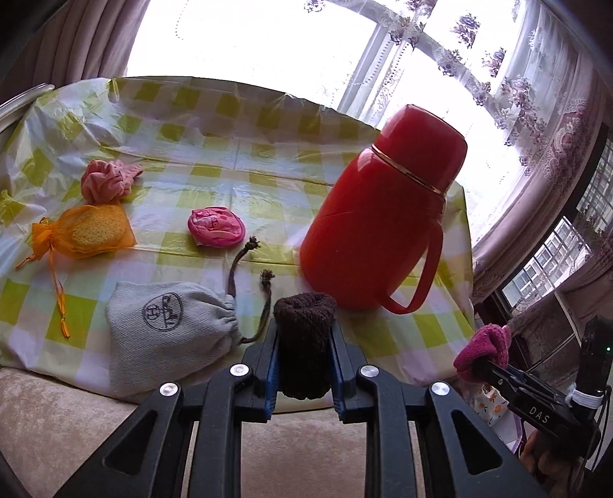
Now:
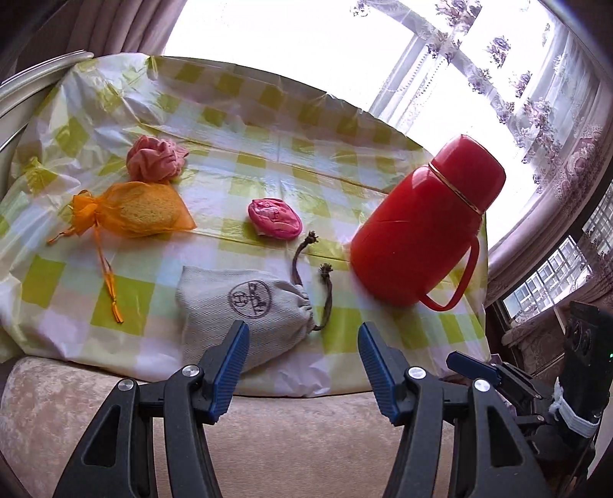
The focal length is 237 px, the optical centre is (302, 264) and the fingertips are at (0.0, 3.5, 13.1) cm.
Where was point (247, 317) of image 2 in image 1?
[158, 330]
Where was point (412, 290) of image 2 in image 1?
[368, 290]
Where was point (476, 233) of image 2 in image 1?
[438, 217]
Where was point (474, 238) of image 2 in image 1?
[436, 224]
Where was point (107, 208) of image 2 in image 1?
[60, 233]
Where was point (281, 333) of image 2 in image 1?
[192, 346]
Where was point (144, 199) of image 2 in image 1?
[93, 221]
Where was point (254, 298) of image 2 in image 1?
[166, 311]
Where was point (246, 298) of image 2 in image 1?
[158, 311]
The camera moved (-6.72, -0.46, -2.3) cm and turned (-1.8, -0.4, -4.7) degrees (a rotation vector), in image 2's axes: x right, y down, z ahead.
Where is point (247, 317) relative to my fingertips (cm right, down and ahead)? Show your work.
Match in image 1: (158, 330)
Lens distortion: too large to triangulate
Depth by eye ≈ 17.1 cm
Right of the camera ≈ -4.1 cm
Down from the camera ≈ 4.0 cm
From the fingertips = (right, down, depth) - fingertips = (-4.1, 4.0, 17.1) - (0.0, 3.5, 13.1) = (-4.1, 0.5, 4.0) cm
Is that point where the fingertips would close? no
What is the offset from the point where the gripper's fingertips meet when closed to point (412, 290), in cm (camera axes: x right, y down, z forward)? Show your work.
Match in image 1: (368, 290)
Lens distortion: too large to triangulate
Depth by eye ≈ 27.4 cm
Right of the camera ≈ 13.8 cm
Down from the camera ≈ 3.3 cm
From the fingertips = (right, down, depth) - fingertips = (13.8, 3.3, 27.4) - (0.0, 3.5, 13.1) = (13.8, -0.2, 14.3) cm
Is that point where the fingertips would close? no
